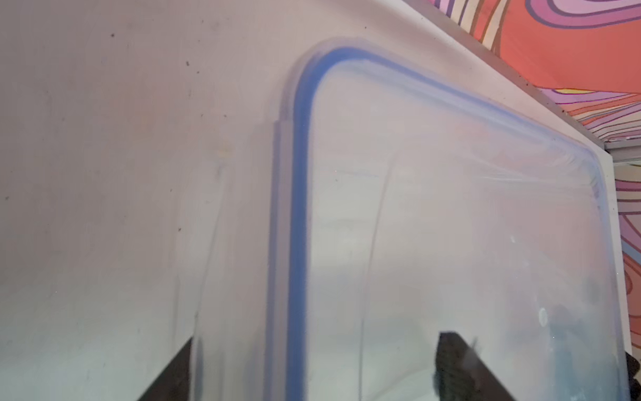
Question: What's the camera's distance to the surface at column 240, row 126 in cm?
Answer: about 16.2 cm

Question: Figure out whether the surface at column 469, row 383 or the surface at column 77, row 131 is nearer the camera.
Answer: the surface at column 469, row 383

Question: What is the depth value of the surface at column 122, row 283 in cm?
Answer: about 13.3 cm

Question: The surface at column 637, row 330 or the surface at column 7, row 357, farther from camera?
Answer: the surface at column 637, row 330

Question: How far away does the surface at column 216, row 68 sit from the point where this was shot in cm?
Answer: about 15.6 cm

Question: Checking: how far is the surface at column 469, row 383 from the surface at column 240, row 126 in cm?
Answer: about 12.8 cm

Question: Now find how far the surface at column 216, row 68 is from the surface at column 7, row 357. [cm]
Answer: about 11.9 cm

